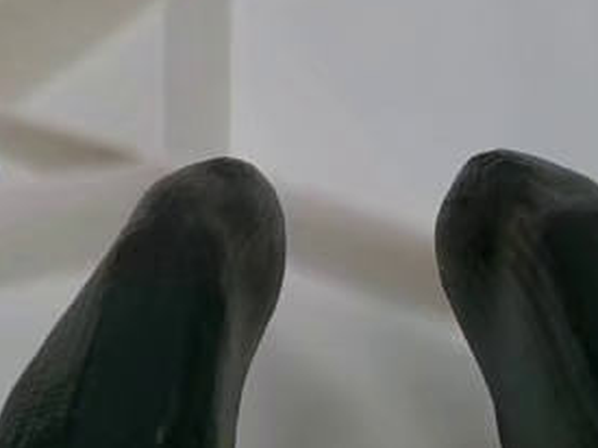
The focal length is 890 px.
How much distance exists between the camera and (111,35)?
0.668ft

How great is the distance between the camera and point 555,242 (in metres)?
0.075

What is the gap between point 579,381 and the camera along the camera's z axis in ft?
0.215

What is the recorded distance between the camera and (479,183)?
0.093 metres

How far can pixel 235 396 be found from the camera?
74 mm

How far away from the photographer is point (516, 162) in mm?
93

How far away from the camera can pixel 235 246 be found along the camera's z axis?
8.1 cm

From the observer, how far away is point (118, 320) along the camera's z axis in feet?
0.222

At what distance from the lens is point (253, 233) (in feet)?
0.279
